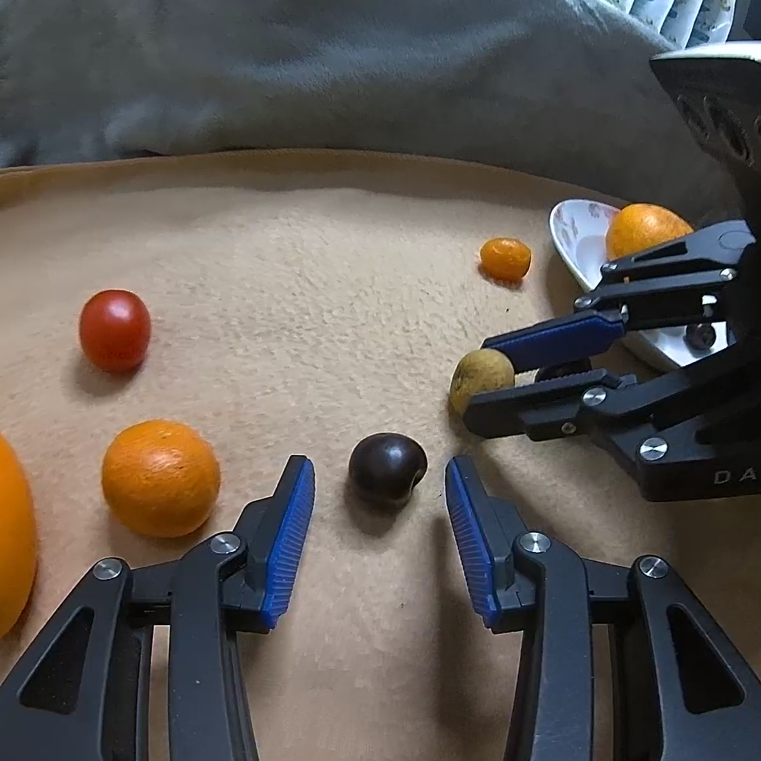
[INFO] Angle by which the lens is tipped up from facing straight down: 37°
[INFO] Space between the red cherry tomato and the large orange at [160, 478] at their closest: 4 cm
